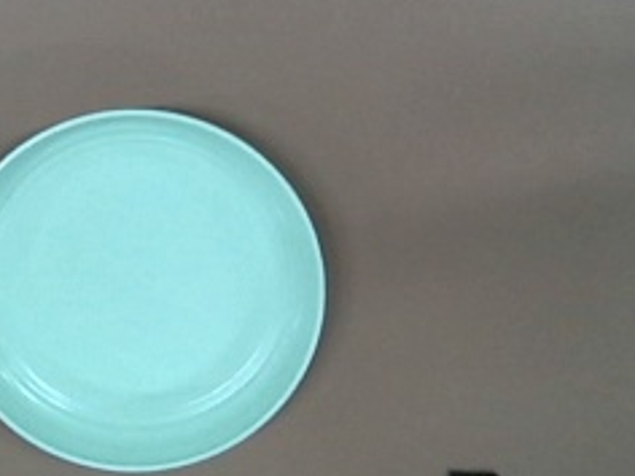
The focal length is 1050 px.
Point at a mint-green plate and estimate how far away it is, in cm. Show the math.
Location: (135, 259)
Endpoints: (135, 111), (135, 471)
Size in the image = 471 − 111 = 360 px
True size ≈ 19.7 cm
Depth = focal length × true size / size in the image = 1050 × 19.7 / 360 = 57.5 cm
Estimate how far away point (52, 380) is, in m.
0.571
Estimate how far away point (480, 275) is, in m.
0.571
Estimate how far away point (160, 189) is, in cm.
55.7
